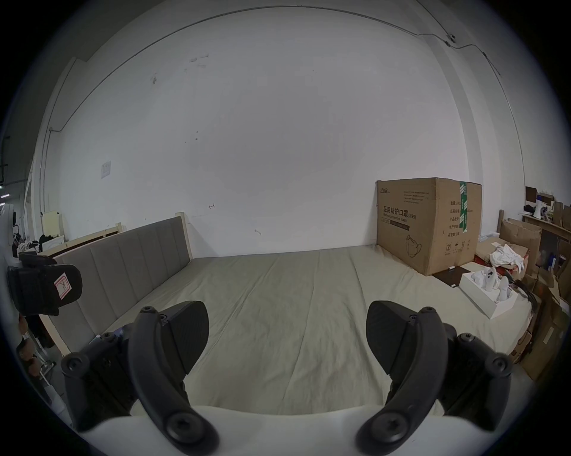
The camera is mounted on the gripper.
The offset in depth of the spot at x=213, y=178 relative to the spot at x=280, y=375 is 82.2 centimetres.
Between the spot at x=284, y=339 and the spot at x=310, y=237, the greater distance from the camera belongs to the spot at x=310, y=237.
In camera coordinates, the spot at x=269, y=246 has a depth of 123.6 centimetres.
The depth of the spot at x=279, y=149 is 109.4 centimetres.
The distance between the lens and the spot at x=169, y=170 is 112.1 centimetres.
